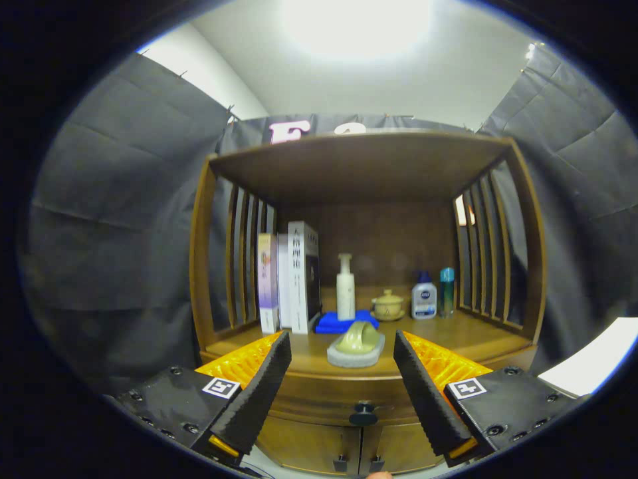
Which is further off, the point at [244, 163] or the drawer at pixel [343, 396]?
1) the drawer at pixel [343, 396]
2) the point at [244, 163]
2

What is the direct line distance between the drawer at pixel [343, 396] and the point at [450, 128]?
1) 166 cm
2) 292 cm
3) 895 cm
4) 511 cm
1

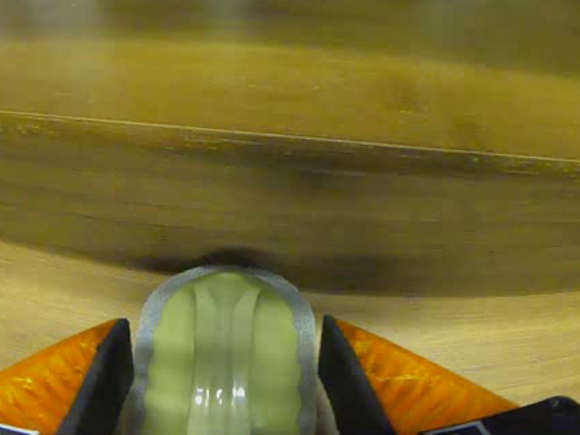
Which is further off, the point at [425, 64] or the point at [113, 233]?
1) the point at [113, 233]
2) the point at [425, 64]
1

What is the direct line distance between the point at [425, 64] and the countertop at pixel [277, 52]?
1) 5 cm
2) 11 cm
1

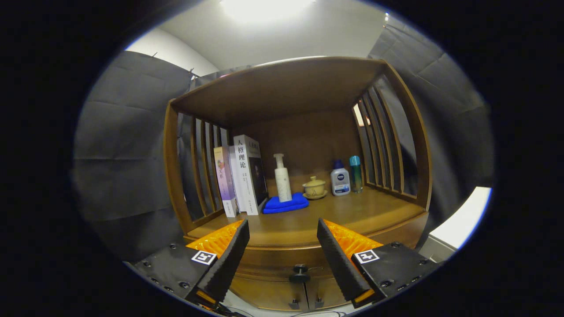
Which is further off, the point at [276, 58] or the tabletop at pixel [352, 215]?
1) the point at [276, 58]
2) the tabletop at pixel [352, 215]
1

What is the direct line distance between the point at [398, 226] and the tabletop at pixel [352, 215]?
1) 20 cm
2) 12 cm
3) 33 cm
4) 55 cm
2

